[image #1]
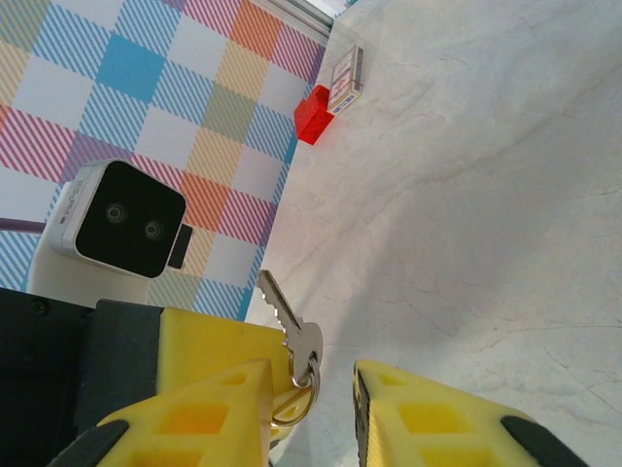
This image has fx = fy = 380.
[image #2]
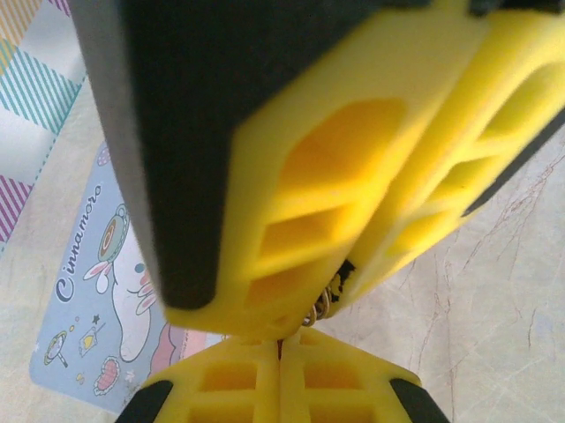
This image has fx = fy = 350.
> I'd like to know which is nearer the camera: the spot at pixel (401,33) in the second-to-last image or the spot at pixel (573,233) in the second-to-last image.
the spot at pixel (573,233) in the second-to-last image
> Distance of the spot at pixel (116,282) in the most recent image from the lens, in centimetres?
20.1 cm
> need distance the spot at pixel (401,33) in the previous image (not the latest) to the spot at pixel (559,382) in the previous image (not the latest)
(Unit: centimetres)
43.9 cm
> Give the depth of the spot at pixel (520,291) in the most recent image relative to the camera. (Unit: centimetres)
16.3 cm
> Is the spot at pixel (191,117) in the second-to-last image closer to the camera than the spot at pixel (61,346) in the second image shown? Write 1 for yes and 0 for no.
0
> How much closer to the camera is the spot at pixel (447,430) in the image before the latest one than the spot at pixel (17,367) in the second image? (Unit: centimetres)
28.3 cm
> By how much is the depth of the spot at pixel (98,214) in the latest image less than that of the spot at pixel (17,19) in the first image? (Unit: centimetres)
32.5 cm
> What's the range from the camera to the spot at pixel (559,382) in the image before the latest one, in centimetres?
22.3 cm
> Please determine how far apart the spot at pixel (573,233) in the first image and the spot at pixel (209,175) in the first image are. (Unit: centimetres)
58.2 cm
